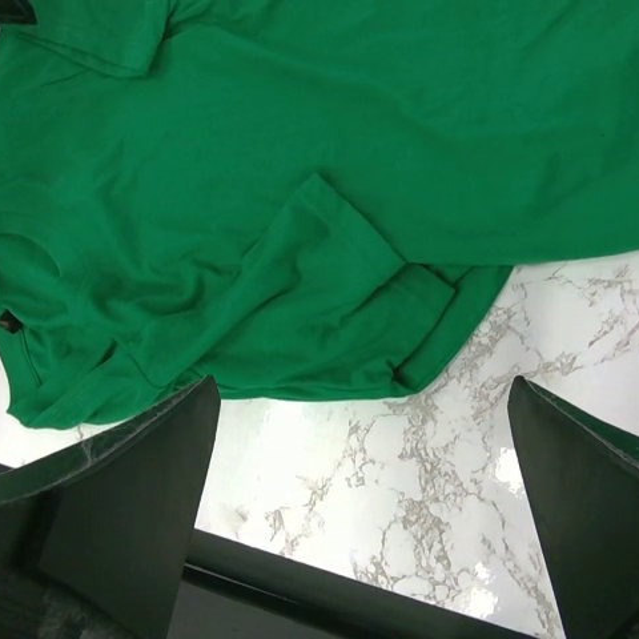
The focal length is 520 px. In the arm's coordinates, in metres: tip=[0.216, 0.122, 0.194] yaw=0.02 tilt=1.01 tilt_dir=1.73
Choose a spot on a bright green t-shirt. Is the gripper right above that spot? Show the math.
Bright green t-shirt: at (277, 199)
Going straight down, the gripper lands at: (424, 390)
Error right in the image ≈ -0.096 m
Error up in the image ≈ 0.130 m
Image right, in the arm's axes = (cos(yaw), sin(yaw)) = (cos(0.02), sin(0.02)) = (1.000, 0.020)
Image up, in the arm's axes = (-sin(yaw), cos(yaw)) = (-0.020, 1.000)
Move = error right * image right + error up * image up = -0.096 * (1.000, 0.020) + 0.130 * (-0.020, 1.000) = (-0.099, 0.128) m
New position = tip + move = (0.216, 0.122) + (-0.099, 0.128) = (0.117, 0.250) m
Length of the move = sqrt((-0.099)^2 + 0.128^2) = 0.162 m
Lined up (within 0.02 m)? 0.162 >= 0.02, so no
